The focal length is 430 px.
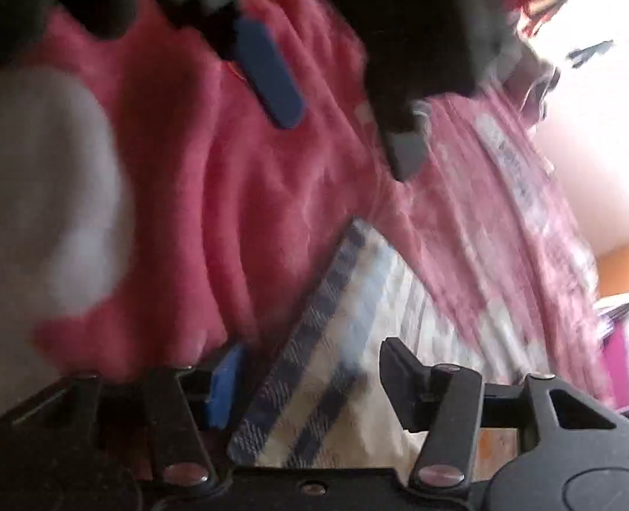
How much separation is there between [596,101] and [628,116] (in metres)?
0.286

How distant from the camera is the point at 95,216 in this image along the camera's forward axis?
0.119 m

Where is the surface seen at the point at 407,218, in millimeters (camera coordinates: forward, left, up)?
(265, -58, 23)

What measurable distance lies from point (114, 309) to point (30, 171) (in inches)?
1.92

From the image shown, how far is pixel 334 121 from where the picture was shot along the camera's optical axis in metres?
0.248

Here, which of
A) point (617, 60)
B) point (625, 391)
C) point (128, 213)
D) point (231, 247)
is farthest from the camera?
point (617, 60)

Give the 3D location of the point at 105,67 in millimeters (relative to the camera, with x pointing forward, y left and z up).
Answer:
(141, 81, 72)

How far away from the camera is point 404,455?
0.182 m

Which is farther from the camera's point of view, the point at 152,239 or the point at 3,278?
the point at 152,239

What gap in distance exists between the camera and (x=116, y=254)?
0.120 meters

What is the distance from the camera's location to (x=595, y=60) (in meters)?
2.422

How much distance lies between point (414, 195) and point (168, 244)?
0.199 m

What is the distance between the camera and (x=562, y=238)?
70.6 centimetres

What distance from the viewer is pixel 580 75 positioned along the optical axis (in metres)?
2.558

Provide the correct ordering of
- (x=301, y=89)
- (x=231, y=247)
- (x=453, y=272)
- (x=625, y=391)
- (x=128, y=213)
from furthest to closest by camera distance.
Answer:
(x=625, y=391)
(x=453, y=272)
(x=301, y=89)
(x=231, y=247)
(x=128, y=213)

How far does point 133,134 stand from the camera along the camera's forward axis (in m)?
0.142

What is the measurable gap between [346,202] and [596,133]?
3.390 meters

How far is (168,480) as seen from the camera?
5.3 cm

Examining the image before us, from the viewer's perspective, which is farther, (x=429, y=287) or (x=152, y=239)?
(x=429, y=287)

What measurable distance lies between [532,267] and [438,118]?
0.198m

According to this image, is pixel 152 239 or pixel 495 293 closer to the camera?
pixel 152 239

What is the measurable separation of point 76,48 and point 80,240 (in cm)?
7.8

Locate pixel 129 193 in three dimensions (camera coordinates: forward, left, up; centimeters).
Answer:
(13.2, 6.1, 2.0)
